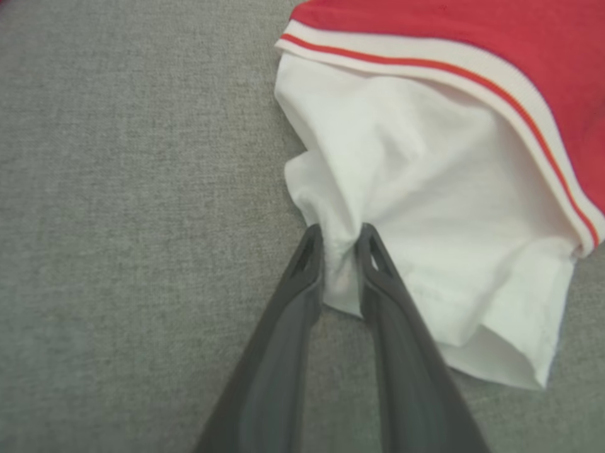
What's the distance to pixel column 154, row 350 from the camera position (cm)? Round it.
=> Pixel column 154, row 350 sits about 9 centimeters away.
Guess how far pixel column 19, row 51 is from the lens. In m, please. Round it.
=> About 0.13 meters.
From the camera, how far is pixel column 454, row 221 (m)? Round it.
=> Depth: 0.11 meters.
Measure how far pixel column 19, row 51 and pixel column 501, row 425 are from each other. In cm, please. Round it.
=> Roughly 23 centimeters in a straight line.
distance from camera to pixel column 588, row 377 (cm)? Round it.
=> Depth: 10 centimeters.
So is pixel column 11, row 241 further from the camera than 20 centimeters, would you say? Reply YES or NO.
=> NO
